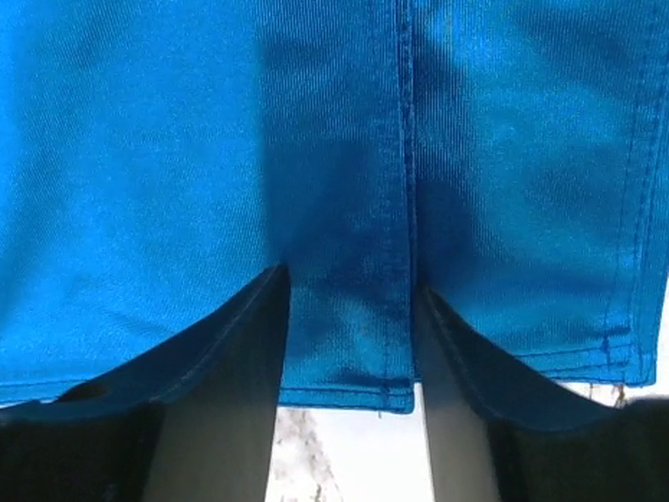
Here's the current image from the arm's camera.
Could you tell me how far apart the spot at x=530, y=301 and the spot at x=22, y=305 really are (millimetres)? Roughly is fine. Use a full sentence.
The distance of the spot at x=530, y=301 from the spot at x=22, y=305 is about 147 mm.

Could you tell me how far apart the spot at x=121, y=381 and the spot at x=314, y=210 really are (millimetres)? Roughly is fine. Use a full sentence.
The distance of the spot at x=121, y=381 from the spot at x=314, y=210 is about 72 mm.

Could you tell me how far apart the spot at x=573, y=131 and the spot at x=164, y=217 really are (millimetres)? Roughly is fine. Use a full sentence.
The distance of the spot at x=573, y=131 from the spot at x=164, y=217 is about 105 mm.

